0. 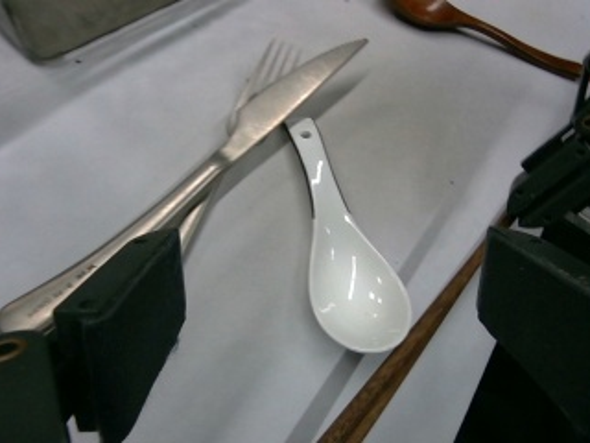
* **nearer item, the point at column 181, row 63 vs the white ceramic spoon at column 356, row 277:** The white ceramic spoon at column 356, row 277.
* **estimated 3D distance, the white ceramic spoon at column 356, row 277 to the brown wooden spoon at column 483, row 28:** 9.6 inches.
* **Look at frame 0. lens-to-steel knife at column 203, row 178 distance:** 7.4 inches.
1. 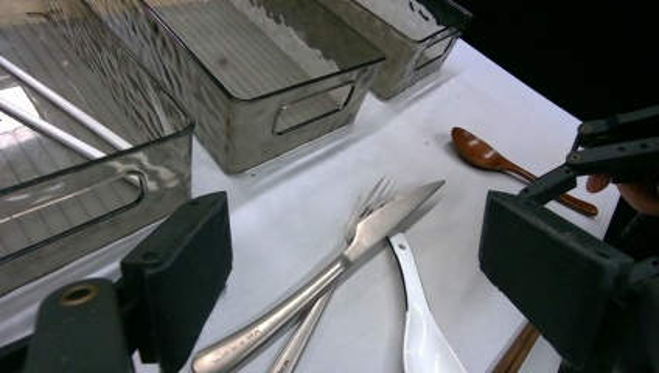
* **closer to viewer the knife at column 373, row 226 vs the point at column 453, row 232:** The knife at column 373, row 226.
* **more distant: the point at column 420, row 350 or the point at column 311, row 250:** The point at column 311, row 250.
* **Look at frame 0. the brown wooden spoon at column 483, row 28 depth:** 12.0 inches.
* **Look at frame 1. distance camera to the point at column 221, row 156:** 10.0 inches.
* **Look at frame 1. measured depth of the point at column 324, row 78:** 9.6 inches.
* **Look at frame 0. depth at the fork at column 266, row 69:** 9.7 inches.
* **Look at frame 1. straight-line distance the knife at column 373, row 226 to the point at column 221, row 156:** 5.0 inches.
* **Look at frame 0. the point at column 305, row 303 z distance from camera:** 7.2 inches.
